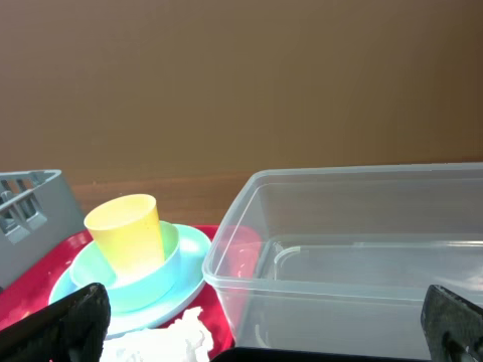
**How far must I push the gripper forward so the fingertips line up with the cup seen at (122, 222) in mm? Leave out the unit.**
232

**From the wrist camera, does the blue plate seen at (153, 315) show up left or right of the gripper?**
left

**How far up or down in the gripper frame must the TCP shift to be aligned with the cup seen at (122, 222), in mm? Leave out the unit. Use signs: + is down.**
119

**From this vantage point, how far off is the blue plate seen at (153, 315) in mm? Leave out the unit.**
324

